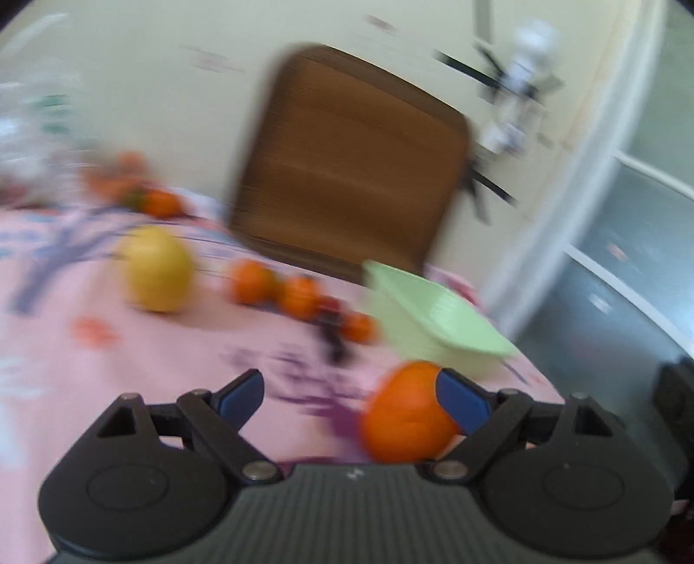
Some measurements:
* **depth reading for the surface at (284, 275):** 0.40 m.
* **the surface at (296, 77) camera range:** 0.37 m.
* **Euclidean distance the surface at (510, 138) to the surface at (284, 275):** 0.46 m.
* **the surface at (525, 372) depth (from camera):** 0.48 m.
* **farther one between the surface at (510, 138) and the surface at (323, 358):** The surface at (510, 138).
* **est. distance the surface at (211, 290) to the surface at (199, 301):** 0.03 m.
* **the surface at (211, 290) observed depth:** 0.28 m.
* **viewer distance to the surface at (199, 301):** 0.26 m.
